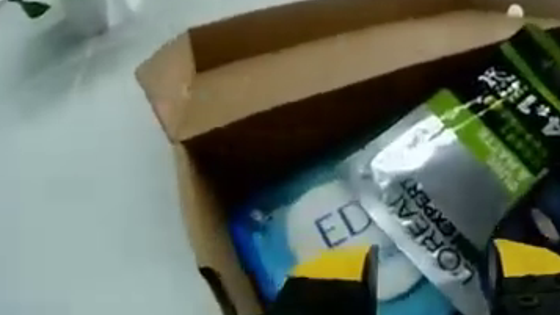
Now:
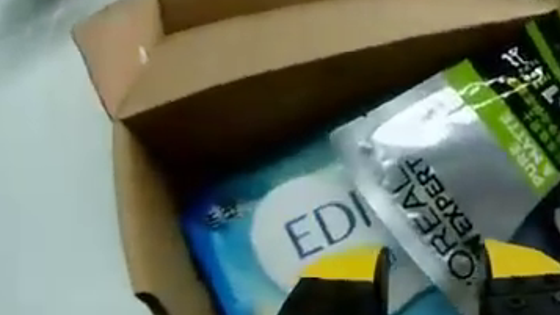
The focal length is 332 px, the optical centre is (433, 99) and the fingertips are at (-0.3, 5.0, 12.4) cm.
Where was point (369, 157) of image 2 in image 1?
[369, 180]
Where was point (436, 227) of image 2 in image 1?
[426, 231]
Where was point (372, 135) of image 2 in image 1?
[371, 163]
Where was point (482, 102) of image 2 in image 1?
[460, 123]
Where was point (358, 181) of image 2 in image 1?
[361, 198]
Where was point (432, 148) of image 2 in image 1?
[418, 169]
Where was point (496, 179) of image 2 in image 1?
[474, 188]
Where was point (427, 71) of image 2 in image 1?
[429, 91]
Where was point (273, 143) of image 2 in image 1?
[301, 158]
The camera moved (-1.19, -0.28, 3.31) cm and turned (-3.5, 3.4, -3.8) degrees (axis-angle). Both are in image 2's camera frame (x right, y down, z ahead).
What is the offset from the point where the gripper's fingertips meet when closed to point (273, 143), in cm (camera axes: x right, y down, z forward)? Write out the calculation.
Same point in image 1: (301, 158)
Lens distortion: significant, but it mostly cancels in the depth
Without the rotation = (301, 158) rotated by (3.5, -3.4, 3.8) degrees = (276, 129)
Disparity in y = 129 - 143 = -14 px
Pixels from centre = 129 - 99 = 30 px
Depth = (focal length * move down - pixels from centre * move ahead) / disparity = (332 * (-0.28) - 30 * 3.31) / (-14) = (-92.96 - 99.3) / (-14) = -192.26 / (-14) = 13.7 cm
Right of the camera ≈ -7.2 cm
Down from the camera ≈ 2.0 cm
Offset = (right, down, depth) - fingertips = (-7.2, 2.0, 13.7) - (-0.3, 5.0, 12.4) = (-6.9, -3.0, 1.3) cm
Would closing now pinch that exact spot? no
